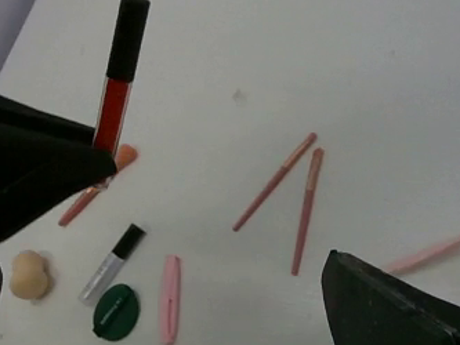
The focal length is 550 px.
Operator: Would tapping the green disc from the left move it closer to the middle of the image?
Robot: yes
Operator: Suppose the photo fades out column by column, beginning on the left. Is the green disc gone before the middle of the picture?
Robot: yes
